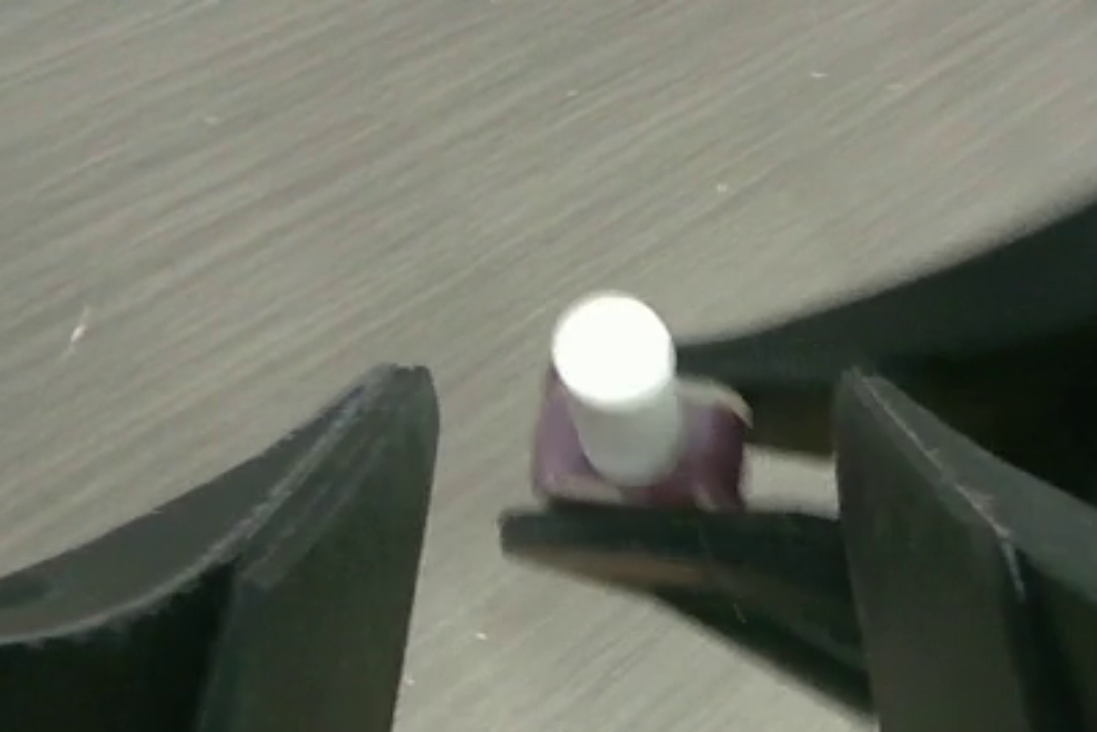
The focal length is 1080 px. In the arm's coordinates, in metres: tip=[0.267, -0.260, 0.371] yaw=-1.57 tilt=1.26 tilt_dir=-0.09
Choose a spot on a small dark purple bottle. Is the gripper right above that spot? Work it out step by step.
Small dark purple bottle: pixel (629, 432)
Spot straight below the gripper: (633, 390)
Error right in the image: about 0.001 m
Error up in the image: about -0.005 m
Image right, in the arm's axes = (cos(yaw), sin(yaw)) = (cos(-1.57), sin(-1.57)) = (0.001, -1.000)
Image up, in the arm's axes = (-sin(yaw), cos(yaw)) = (1.000, 0.001)
Move = error right * image right + error up * image up = 0.001 * (0.001, -1.000) + (-0.005) * (1.000, 0.001) = (-0.005, -0.001) m
Target = tip + move = (0.267, -0.260) + (-0.005, -0.001) = (0.262, -0.261) m
Distance to move = sqrt((-0.005)^2 + (-0.001)^2) = 0.005 m
Lined up (within 0.02 m)? 0.005 < 0.02, so yes
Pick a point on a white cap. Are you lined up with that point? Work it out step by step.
White cap: pixel (615, 364)
Spot straight below the gripper: (633, 390)
Error right in the image: about -0.005 m
Error up in the image: about 0.002 m
Image right, in the arm's axes = (cos(yaw), sin(yaw)) = (cos(-1.57), sin(-1.57)) = (0.001, -1.000)
Image up, in the arm's axes = (-sin(yaw), cos(yaw)) = (1.000, 0.001)
Move = error right * image right + error up * image up = -0.005 * (0.001, -1.000) + 0.002 * (1.000, 0.001) = (0.002, 0.005) m
Target = tip + move = (0.267, -0.260) + (0.002, 0.005) = (0.269, -0.255) m
Distance to move = sqrt(0.002^2 + 0.005^2) = 0.005 m
Lined up (within 0.02 m)? 0.005 < 0.02, so yes
